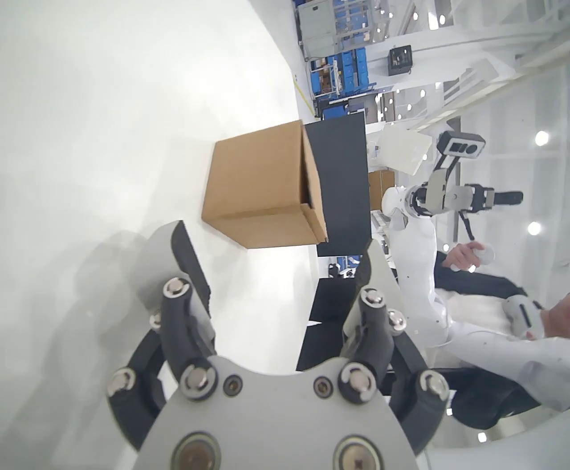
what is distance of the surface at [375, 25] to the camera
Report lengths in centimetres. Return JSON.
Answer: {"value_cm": 466.8}
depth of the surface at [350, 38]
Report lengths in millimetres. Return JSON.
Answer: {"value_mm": 4953}
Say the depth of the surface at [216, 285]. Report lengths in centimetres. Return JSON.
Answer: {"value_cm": 18.3}
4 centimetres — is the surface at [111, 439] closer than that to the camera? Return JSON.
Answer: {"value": false}
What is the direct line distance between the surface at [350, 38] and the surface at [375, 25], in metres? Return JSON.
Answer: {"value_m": 0.602}
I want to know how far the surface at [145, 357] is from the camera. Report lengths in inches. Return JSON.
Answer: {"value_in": 3.0}
